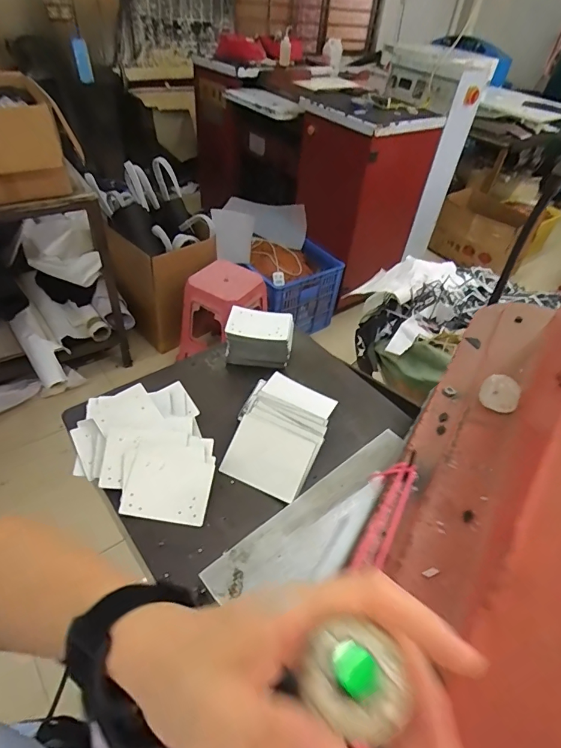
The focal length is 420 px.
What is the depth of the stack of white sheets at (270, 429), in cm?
58.7
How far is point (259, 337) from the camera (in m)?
0.676
